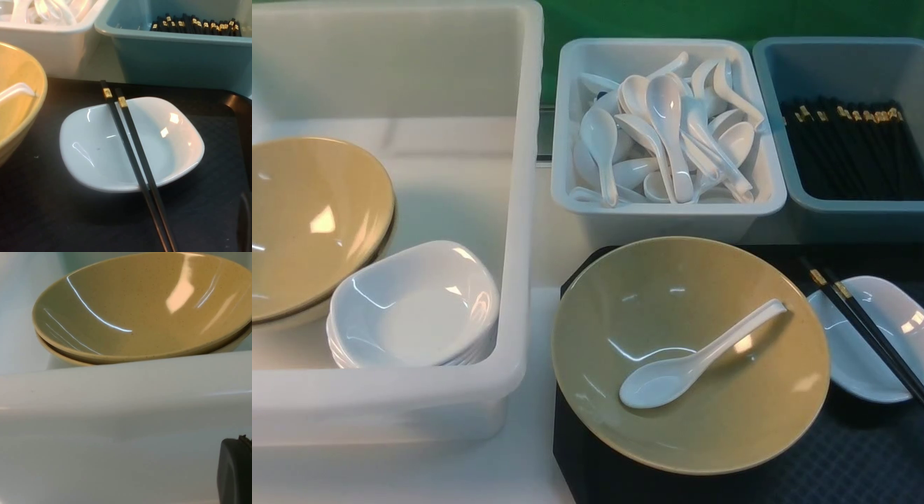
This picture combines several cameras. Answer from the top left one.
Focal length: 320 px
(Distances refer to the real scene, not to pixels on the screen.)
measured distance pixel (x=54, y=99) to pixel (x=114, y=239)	20.7 centimeters
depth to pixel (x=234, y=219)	25.5 centimeters
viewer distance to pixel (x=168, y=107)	32.3 centimeters
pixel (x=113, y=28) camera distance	35.5 centimeters
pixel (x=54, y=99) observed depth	39.8 centimeters
